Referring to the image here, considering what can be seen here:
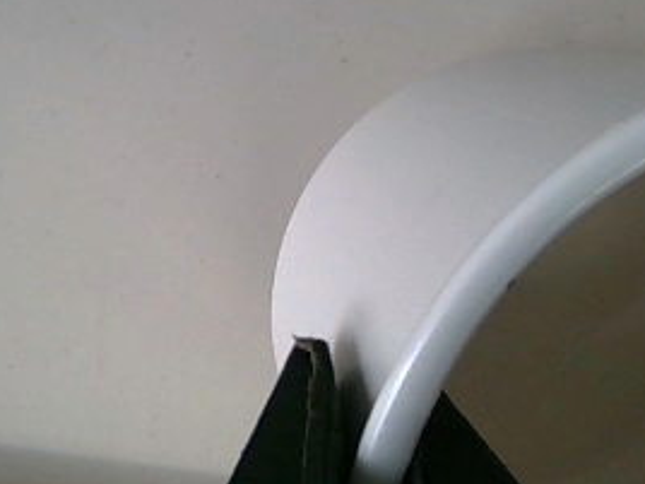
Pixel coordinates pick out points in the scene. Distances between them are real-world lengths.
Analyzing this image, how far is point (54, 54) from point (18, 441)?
7.3cm

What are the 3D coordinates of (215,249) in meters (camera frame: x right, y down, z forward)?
(-0.021, 0.001, 0.184)

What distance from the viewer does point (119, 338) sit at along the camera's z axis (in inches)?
7.18

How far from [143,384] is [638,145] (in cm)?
13.1

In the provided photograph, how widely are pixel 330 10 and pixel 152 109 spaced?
0.040m

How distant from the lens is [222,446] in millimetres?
189

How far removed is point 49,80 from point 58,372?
0.180 ft

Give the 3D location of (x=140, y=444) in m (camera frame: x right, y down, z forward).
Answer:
(-0.035, 0.039, 0.186)

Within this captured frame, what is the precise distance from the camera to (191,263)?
7.23 inches

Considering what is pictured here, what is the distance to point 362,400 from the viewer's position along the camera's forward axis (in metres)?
0.083

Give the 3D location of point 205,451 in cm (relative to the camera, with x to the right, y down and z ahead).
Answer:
(-2.3, 4.0, 18.8)

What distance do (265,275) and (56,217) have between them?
0.041 meters

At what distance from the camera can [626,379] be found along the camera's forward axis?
0.592ft

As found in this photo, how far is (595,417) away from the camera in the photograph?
0.179m

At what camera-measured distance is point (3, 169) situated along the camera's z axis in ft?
0.572

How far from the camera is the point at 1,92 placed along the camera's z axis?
17.3cm

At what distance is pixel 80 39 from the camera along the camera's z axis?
17.5cm

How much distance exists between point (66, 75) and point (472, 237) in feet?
0.392
